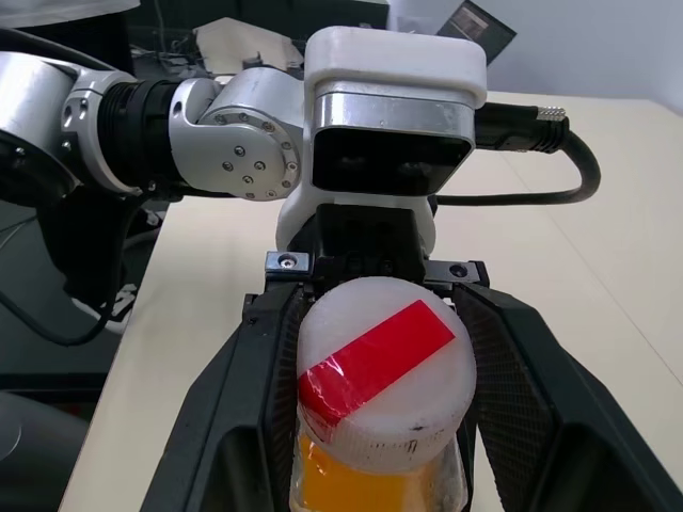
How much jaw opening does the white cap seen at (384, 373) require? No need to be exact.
~3 centimetres
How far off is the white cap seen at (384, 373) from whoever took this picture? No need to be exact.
~8 centimetres
